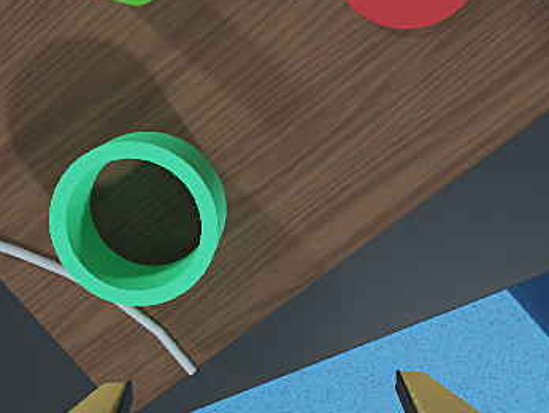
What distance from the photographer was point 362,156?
1.415ft

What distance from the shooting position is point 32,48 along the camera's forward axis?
1.389ft

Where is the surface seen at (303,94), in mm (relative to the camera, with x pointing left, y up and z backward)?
(-17, 66, -424)

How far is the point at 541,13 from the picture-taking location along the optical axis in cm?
41.0

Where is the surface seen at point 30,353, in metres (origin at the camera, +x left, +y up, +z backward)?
(0.160, -0.097, -0.466)

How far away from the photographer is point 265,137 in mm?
430

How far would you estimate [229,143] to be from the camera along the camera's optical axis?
1.417ft

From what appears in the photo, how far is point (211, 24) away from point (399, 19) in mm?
108

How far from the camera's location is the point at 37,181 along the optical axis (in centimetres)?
44.1

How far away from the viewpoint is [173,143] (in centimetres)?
41.0

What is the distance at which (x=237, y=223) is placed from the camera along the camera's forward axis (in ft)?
1.45

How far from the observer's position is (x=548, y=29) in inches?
16.23

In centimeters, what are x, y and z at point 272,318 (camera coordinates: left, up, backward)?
(0.2, -7.2, -45.6)
